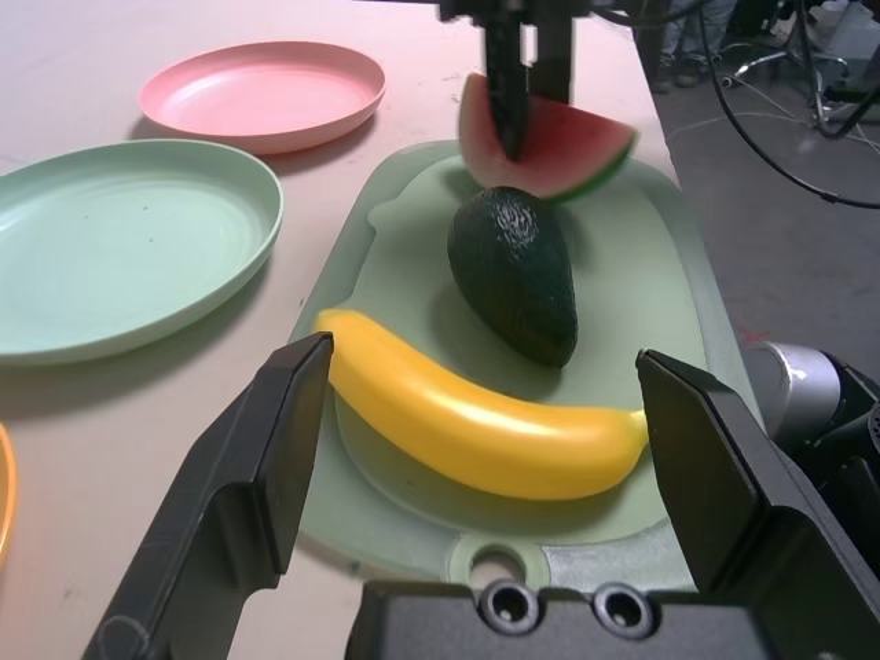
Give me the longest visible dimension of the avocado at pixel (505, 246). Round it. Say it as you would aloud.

eight centimetres

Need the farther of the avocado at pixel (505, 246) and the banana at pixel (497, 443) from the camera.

the avocado

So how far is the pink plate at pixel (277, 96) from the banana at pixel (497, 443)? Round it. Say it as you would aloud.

forty centimetres

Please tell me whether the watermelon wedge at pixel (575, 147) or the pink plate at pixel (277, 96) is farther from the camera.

the pink plate

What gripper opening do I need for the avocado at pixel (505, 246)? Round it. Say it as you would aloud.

five centimetres

